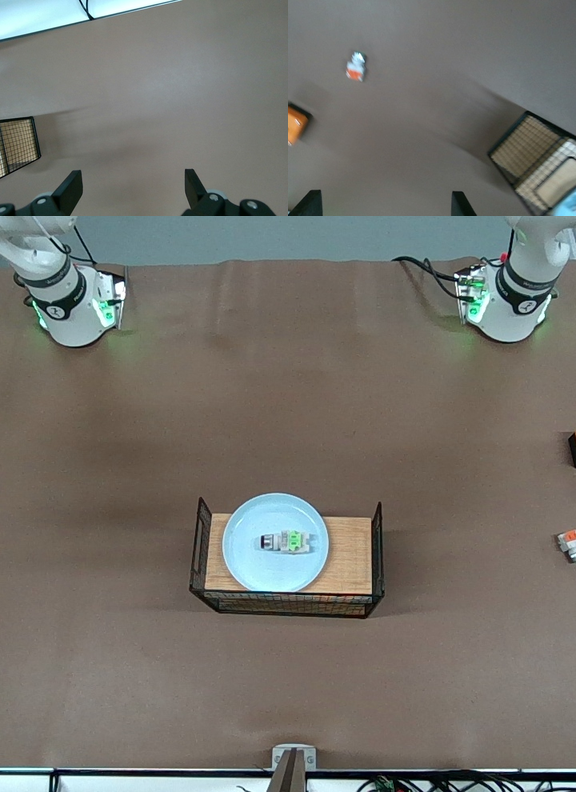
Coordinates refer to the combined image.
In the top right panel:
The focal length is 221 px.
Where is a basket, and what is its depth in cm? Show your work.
Location: (537, 163)
Edges: (511, 185), (569, 133)
Apparent span = √((569 − 511)² + (185 − 133)²) = 78 px
Real span ≈ 15.7 cm
Distance = focal length × real span / apparent span = 221 × 15.7 / 78 = 44.5 cm
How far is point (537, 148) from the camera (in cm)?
47.9
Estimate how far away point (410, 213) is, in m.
0.692
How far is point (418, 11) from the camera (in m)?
0.507
